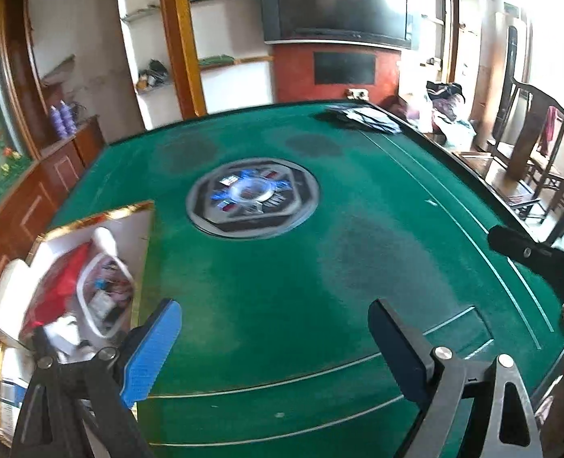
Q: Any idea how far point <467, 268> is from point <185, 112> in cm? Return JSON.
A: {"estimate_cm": 160.3}
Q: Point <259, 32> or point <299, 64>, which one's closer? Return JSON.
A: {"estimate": "point <259, 32>"}
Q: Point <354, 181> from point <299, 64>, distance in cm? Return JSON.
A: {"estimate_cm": 148.5}
